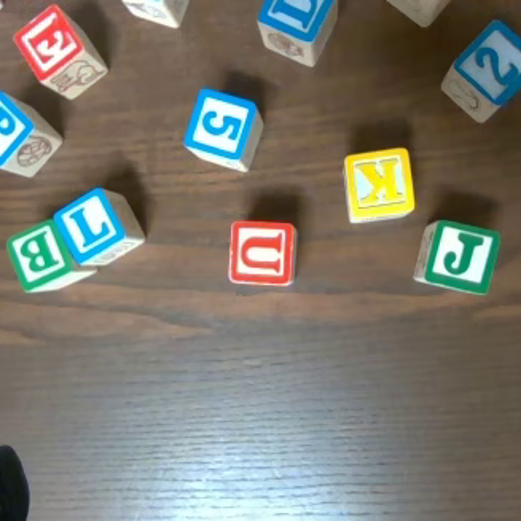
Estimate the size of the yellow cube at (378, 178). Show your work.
Real size ≈ 3.2 cm
Opposite edges: (375, 151), (383, 219)
Size in the image = sqrt((383 - 375)^2 + (219 - 151)^2) = 68 px
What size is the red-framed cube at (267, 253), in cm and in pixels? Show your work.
Real size ≈ 3.2 cm
Opposite edges: (230, 251), (295, 255)
Size in the image = sqrt((295 - 230)^2 + (255 - 251)^2) = 65 px
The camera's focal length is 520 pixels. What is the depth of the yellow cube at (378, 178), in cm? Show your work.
Distance = focal length * real size / size in the image = 520 * 3.2 / 68 = 24.5 cm
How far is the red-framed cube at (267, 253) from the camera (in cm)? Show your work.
Distance = focal length * real size / size in the image = 520 * 3.2 / 65 = 25.6 cm
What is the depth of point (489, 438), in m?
0.271
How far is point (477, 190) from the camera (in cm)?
26.8
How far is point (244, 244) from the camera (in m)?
0.253
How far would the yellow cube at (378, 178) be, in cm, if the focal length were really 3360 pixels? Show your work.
Distance = focal length * real size / size in the image = 3360 * 3.2 / 68 = 158.1 cm
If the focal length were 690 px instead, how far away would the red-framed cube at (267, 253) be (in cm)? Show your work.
Distance = focal length * real size / size in the image = 690 * 3.2 / 65 = 34.0 cm
